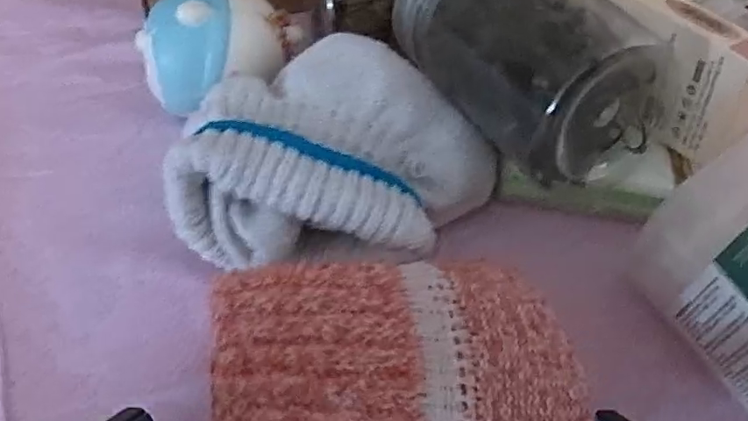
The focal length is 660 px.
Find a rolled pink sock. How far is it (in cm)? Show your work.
Location: (393, 387)
Opposite edges: (211, 397), (588, 390)
Size in pixels = sqrt((588 - 211)**2 + (397 - 390)**2) = 377 px
True size ~ 8.0 cm
Depth = focal length * true size / size in pixels = 660 * 8.0 / 377 = 14.0 cm
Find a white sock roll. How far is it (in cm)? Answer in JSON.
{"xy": [318, 167], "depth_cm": 15.8}
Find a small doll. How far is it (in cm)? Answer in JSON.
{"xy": [204, 45], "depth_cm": 18.7}
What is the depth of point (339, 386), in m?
0.130
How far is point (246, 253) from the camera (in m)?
0.167
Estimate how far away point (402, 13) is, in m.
0.185
